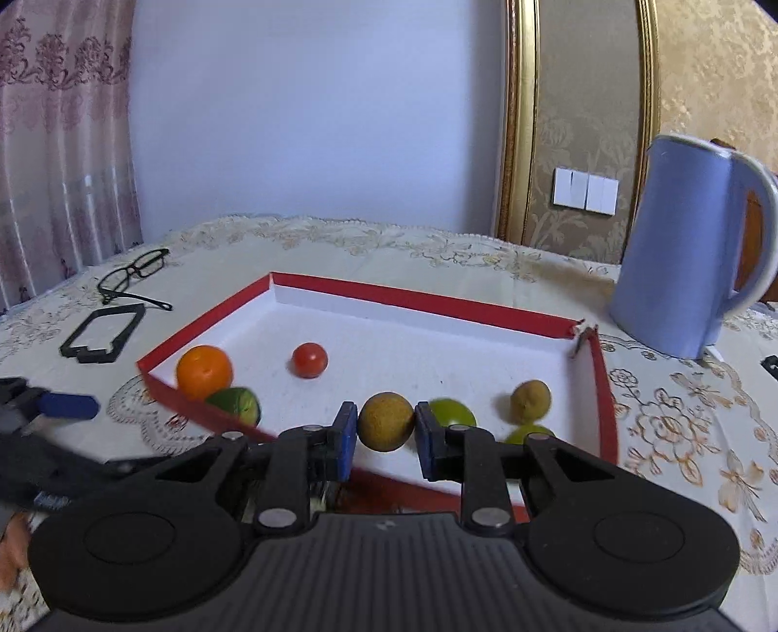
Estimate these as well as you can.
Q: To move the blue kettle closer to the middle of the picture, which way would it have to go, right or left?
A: left
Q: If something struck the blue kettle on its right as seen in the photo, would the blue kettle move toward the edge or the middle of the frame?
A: the middle
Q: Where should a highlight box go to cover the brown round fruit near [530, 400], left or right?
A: right
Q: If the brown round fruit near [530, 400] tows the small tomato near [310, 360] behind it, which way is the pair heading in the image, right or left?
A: right
